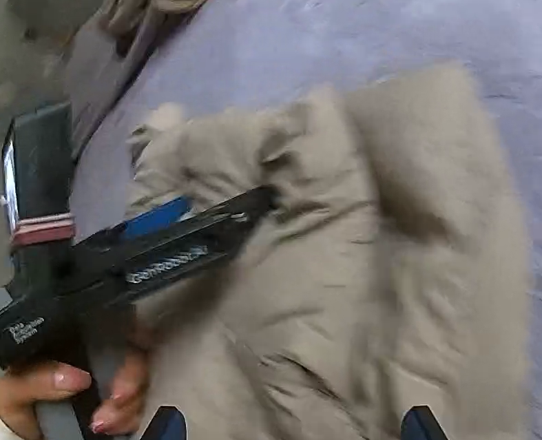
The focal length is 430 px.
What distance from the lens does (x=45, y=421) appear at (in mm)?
188

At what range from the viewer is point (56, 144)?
0.184 m

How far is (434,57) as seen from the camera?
0.249m

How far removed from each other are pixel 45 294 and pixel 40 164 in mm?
62

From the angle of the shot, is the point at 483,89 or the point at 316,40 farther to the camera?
the point at 316,40

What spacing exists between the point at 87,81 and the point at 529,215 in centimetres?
121.0

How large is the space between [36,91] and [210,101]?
2222mm

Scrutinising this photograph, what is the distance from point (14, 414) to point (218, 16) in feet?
1.687

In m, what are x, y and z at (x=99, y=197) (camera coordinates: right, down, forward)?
(-0.277, -0.045, 0.650)

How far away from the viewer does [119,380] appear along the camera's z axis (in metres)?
0.211

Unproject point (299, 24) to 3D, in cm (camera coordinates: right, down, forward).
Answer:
(2.5, -18.6, 36.7)

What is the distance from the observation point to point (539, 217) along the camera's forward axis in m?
0.182

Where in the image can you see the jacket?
[342, 306]

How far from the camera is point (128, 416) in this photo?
0.679 feet

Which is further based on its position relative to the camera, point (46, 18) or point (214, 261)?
point (46, 18)

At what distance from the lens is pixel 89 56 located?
1.228 m

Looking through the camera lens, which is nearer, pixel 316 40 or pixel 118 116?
pixel 316 40

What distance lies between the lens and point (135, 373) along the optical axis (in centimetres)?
21.6
